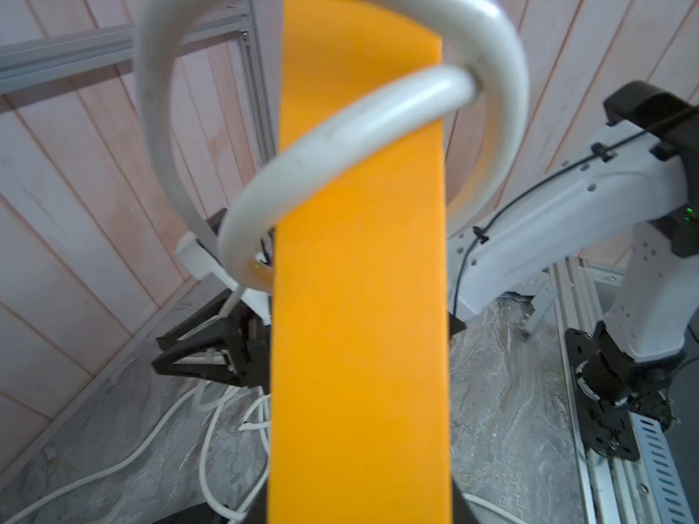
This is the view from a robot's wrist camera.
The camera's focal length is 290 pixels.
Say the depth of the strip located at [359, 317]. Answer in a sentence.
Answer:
The strip located at [359, 317] sits about 0.057 m away.
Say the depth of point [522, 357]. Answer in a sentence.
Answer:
Point [522, 357] sits about 0.498 m away.
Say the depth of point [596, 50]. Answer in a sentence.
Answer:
Point [596, 50] sits about 0.465 m away.
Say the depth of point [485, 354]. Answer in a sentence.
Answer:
Point [485, 354] sits about 0.501 m away.
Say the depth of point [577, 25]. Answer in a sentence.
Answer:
Point [577, 25] sits about 0.457 m away.
